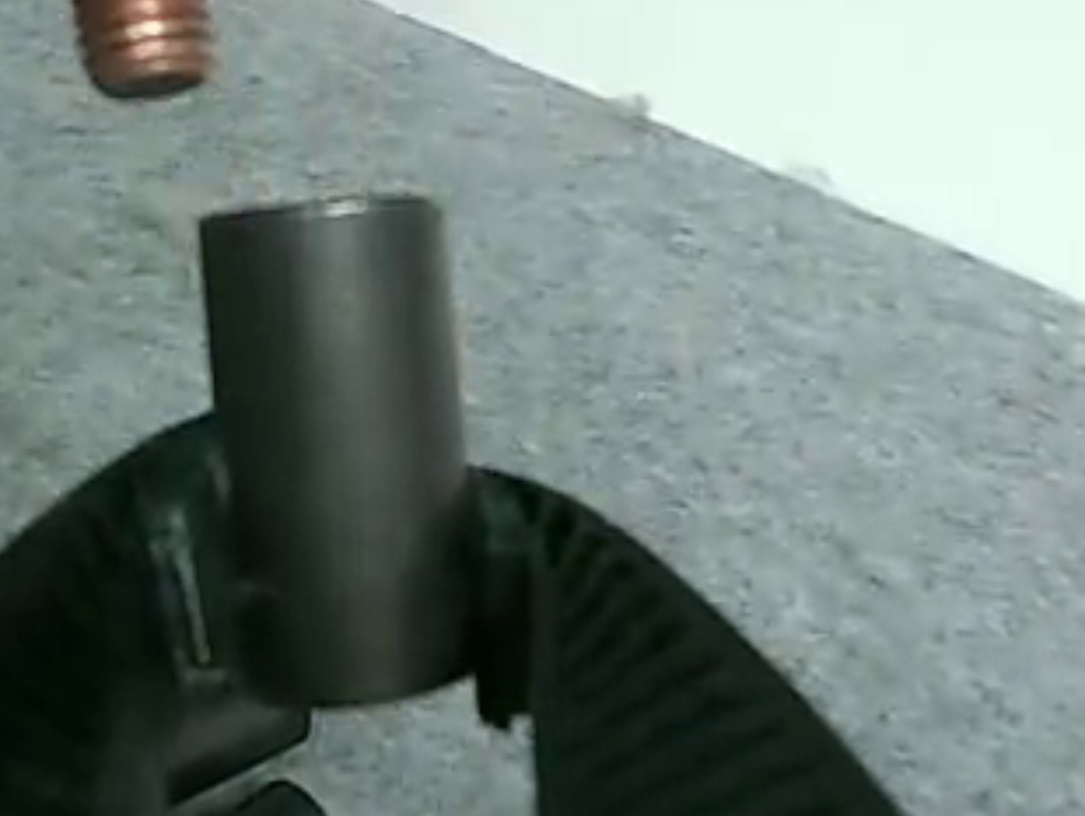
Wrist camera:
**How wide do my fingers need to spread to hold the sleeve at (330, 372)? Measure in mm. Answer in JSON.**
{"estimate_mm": 19}

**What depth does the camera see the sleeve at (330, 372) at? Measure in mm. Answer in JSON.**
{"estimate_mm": 124}

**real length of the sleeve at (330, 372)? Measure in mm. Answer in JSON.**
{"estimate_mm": 38}

